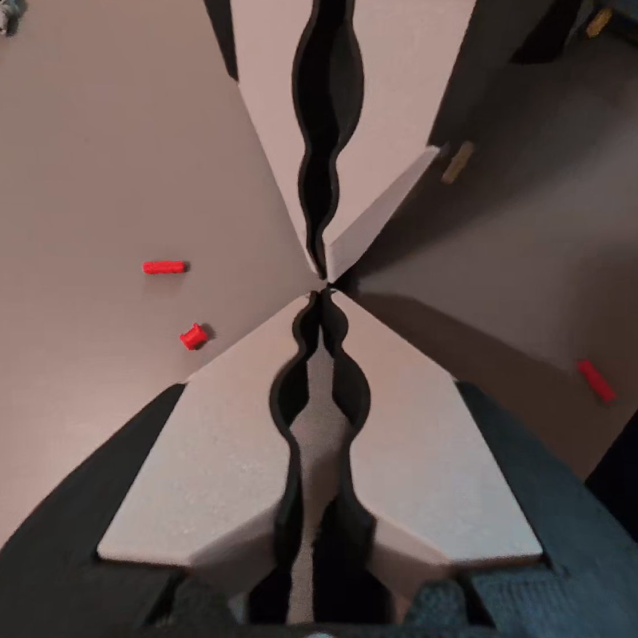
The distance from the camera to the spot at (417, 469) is 0.075 metres.
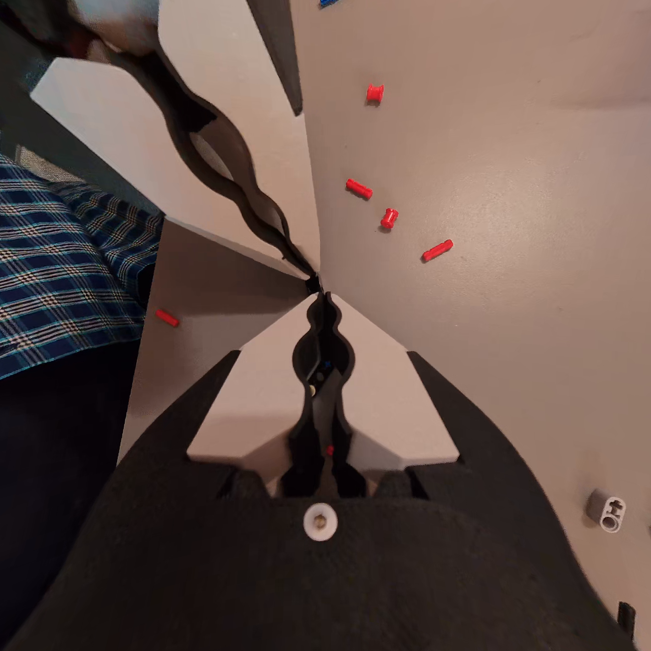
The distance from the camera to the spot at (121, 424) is 0.197 metres.
